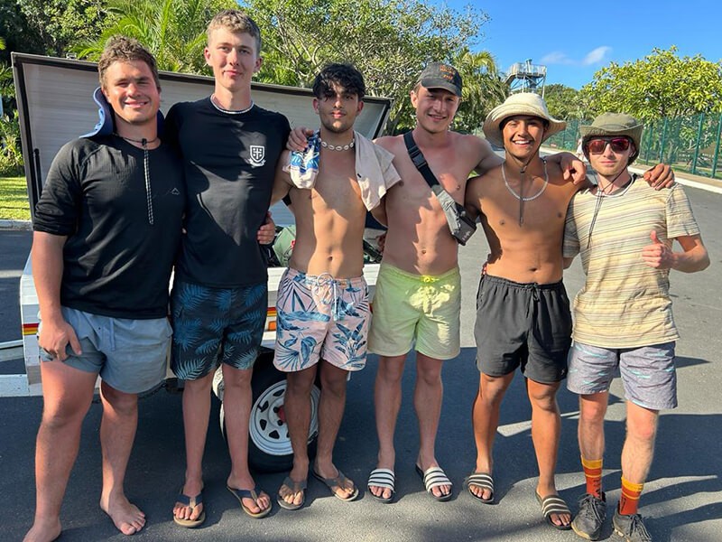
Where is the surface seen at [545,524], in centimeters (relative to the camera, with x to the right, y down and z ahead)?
(95, 130, 290)

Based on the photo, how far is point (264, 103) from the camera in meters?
4.01

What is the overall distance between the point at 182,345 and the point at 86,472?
1.14m

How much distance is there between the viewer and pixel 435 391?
325 centimetres

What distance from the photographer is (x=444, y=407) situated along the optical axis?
4172 millimetres

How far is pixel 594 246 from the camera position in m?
2.75

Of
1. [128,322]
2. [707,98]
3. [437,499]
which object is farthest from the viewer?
[707,98]

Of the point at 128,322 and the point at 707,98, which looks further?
the point at 707,98

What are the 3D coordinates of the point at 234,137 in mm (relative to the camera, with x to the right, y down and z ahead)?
(-593, -623, 2633)

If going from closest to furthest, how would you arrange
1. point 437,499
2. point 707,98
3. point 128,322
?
point 128,322 < point 437,499 < point 707,98

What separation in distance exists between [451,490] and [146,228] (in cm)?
212

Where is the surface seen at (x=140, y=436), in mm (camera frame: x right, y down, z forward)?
(-1398, 1049, 3564)

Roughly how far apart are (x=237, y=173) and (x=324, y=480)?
5.73 feet

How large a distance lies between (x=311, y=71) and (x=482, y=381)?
1507 cm

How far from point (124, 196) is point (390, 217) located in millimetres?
1368

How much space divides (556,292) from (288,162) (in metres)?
1.54

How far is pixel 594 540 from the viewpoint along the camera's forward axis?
277cm

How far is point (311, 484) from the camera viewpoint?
3166 millimetres

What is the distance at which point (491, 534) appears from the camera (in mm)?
2799

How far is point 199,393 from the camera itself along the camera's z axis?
9.36 feet

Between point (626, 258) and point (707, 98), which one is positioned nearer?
point (626, 258)

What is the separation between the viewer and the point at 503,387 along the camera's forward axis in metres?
3.08

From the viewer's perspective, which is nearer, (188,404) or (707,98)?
(188,404)
